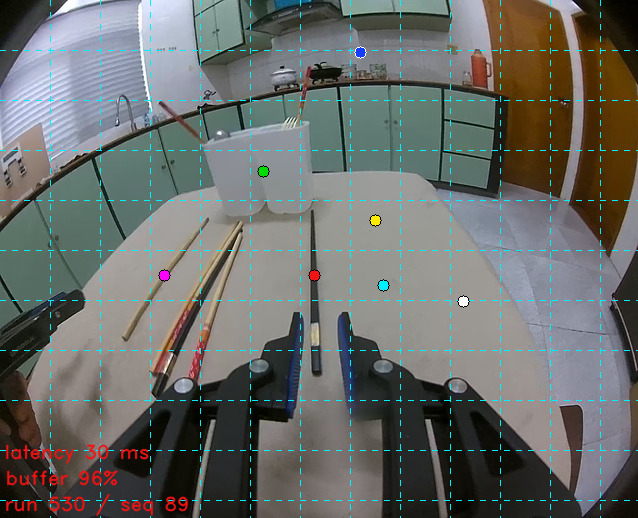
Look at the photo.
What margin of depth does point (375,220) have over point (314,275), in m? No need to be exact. My estimate is 0.08 metres.
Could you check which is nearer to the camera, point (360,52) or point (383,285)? Point (383,285) sits closer.
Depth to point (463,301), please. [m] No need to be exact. 0.18 metres, roughly.
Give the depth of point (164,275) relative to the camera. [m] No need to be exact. Its depth is about 0.25 metres.
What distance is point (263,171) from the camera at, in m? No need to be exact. It's about 0.31 metres away.
